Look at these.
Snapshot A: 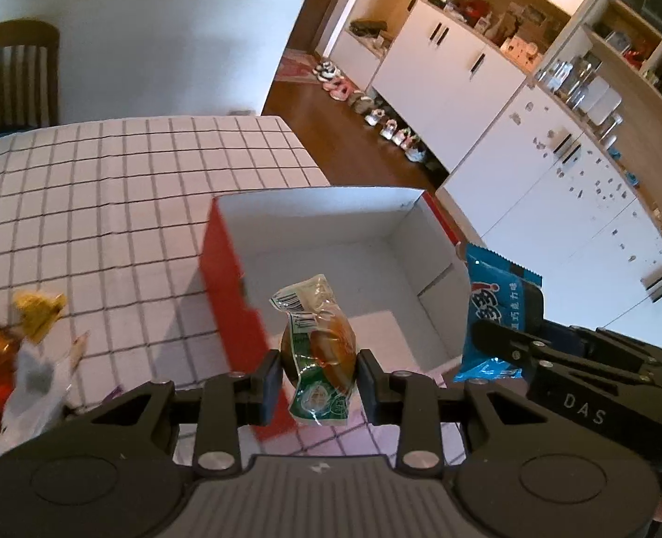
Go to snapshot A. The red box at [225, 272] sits 0.290 m from the camera.
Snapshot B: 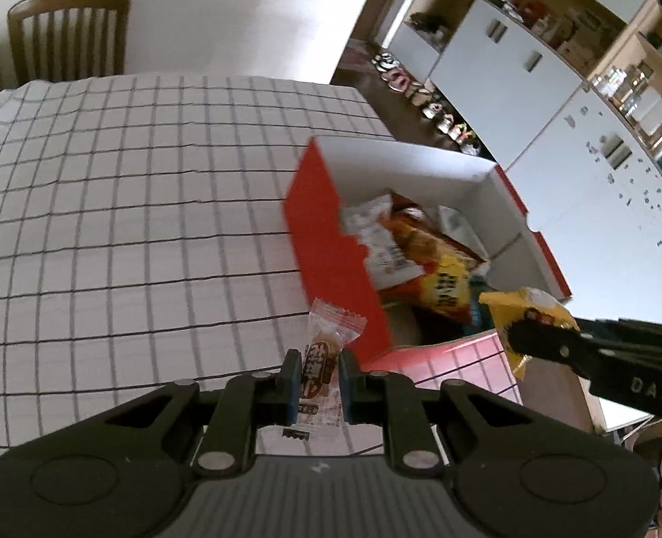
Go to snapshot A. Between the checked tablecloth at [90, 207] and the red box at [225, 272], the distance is 0.221 m.
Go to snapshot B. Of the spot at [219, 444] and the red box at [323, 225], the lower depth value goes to the spot at [219, 444].
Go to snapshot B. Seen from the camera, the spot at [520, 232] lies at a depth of 0.399 m.
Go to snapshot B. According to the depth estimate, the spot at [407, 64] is 2.428 m from the camera.
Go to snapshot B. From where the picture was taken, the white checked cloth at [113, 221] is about 0.305 m away.
